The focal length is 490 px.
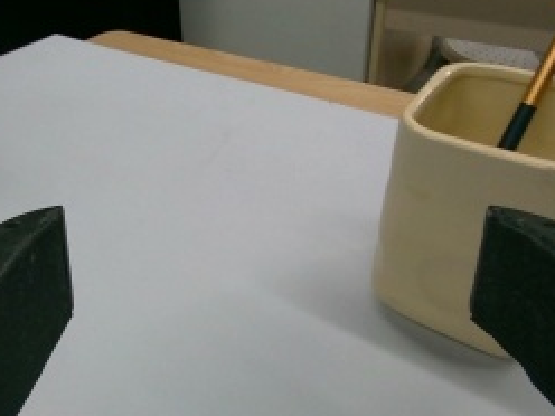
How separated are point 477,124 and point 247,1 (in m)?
1.530

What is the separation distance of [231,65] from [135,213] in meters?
0.300

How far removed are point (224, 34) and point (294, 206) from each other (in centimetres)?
155.0

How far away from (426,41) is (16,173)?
1870 millimetres

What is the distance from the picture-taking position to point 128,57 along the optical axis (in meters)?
0.550

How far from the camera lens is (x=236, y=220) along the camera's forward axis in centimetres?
31.9

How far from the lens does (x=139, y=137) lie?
0.403 metres

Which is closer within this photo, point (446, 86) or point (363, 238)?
point (446, 86)

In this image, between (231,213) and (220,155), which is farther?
(220,155)

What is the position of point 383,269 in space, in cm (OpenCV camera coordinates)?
(5.2, 3.0, 24.7)

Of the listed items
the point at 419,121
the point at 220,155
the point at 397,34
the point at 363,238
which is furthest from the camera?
the point at 397,34

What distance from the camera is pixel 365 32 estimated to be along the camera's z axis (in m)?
1.498

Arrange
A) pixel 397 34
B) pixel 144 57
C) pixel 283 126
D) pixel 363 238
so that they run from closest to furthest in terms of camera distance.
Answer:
1. pixel 363 238
2. pixel 283 126
3. pixel 144 57
4. pixel 397 34

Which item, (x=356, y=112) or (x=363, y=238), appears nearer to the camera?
(x=363, y=238)

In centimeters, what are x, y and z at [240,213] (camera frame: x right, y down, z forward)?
(-2.5, 0.4, 32.5)

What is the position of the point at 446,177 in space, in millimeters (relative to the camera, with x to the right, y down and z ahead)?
(64, -12, 195)

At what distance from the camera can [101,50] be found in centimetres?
57.0

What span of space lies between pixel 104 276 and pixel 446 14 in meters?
1.363

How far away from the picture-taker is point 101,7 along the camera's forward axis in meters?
1.483

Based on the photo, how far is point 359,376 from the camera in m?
0.231

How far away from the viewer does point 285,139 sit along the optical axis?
15.72 inches

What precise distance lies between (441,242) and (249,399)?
109 mm

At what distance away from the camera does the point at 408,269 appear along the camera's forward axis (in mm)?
231
